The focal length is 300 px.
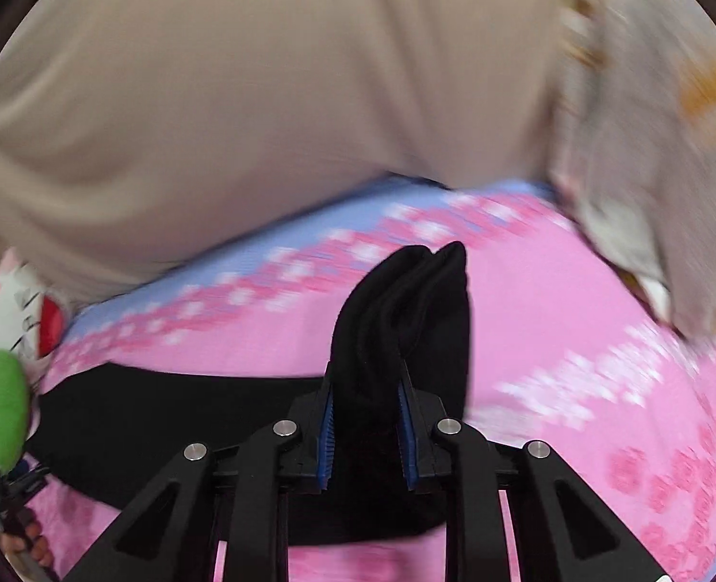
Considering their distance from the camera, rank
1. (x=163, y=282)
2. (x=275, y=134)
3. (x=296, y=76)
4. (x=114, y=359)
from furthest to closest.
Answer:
(x=163, y=282) → (x=114, y=359) → (x=275, y=134) → (x=296, y=76)

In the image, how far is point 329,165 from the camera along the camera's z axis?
412 millimetres

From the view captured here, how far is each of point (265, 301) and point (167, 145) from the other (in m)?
0.267

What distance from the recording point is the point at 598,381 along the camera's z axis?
0.188 m

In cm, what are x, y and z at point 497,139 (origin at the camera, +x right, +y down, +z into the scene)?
(20.4, -22.5, 36.3)

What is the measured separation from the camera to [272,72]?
0.281 meters

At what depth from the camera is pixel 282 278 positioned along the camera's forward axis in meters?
0.419

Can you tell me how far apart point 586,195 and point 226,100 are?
47.0cm

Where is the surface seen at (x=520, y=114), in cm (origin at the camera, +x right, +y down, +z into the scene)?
(23.3, -25.7, 32.8)

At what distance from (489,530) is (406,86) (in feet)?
1.383

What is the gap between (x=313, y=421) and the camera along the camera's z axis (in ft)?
0.278

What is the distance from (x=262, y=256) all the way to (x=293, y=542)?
0.418 metres

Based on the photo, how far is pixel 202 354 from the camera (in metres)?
0.356

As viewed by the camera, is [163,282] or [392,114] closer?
[392,114]

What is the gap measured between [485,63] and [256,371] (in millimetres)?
478

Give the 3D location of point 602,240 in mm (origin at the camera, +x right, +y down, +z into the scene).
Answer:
(300, -64, 271)

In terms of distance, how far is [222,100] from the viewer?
29.0cm

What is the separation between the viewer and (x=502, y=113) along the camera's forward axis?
331 millimetres

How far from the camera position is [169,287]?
0.527 metres

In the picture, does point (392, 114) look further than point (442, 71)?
Yes

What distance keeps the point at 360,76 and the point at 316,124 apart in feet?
0.291

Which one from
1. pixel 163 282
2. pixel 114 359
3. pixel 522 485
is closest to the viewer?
pixel 522 485

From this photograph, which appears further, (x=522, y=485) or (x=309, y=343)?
(x=309, y=343)
